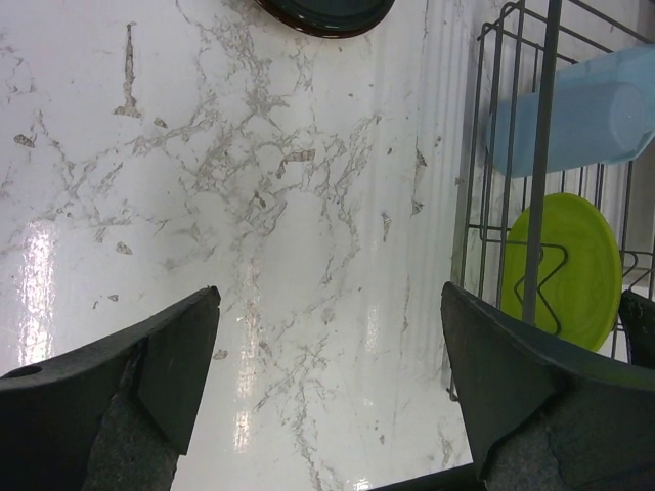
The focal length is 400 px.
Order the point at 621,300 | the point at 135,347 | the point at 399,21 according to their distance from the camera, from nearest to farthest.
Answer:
the point at 135,347 → the point at 621,300 → the point at 399,21

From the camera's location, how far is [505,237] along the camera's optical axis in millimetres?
385

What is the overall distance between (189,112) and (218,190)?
59mm

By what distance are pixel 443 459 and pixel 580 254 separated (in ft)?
0.816

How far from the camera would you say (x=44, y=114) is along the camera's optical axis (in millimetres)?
246

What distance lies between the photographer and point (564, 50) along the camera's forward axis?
1.512ft

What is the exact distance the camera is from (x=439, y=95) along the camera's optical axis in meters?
0.383

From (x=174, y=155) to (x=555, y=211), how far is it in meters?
0.314

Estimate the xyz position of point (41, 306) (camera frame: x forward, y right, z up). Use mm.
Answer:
(252, -185, -38)

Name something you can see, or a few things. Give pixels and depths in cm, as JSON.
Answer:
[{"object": "rack", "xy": [512, 153], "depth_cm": 36.1}]

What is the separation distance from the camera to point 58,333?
0.843ft

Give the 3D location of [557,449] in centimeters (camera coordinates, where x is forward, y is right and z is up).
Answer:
(7.2, 4.1, -3.7)

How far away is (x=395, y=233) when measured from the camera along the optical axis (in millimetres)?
369

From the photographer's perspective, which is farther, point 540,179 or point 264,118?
point 264,118

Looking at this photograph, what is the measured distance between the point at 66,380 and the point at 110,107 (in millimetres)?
247

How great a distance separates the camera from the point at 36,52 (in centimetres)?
24.3

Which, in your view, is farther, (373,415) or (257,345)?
(373,415)

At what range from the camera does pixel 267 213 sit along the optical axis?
31.4 cm
